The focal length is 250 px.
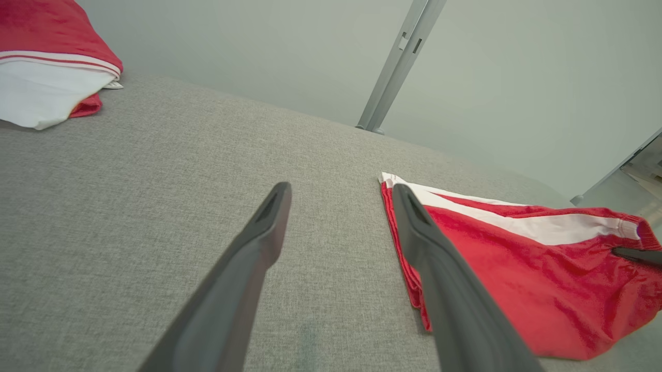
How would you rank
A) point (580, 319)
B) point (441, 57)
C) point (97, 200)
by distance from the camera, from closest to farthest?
point (97, 200) → point (580, 319) → point (441, 57)

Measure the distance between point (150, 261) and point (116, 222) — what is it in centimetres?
4.0

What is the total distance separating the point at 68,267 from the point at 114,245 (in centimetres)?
2.5

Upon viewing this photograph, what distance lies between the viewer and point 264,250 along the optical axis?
0.076 m

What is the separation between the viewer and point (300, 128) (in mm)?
353

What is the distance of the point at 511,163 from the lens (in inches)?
34.95

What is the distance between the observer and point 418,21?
589 mm

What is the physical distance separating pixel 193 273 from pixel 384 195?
0.649 ft

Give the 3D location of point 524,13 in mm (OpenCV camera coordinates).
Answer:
(463, -394, 591)

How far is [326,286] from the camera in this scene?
18.5 centimetres

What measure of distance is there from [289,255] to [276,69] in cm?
54.8

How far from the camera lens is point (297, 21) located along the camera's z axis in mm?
559

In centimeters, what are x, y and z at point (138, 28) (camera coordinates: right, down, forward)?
(-42.7, -32.6, 53.5)

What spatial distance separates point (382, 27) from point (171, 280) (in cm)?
63.2

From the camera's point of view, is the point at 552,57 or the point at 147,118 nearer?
the point at 147,118

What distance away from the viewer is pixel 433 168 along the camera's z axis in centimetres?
39.4

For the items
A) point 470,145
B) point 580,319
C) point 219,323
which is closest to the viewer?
point 219,323

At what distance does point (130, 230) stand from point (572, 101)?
107.6 centimetres

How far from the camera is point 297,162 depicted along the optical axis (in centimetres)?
28.2

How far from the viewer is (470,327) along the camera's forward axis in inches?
2.22

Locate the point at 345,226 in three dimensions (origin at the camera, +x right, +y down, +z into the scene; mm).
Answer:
(12, 47, 234)

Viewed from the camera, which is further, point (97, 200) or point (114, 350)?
point (97, 200)

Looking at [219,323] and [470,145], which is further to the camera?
[470,145]
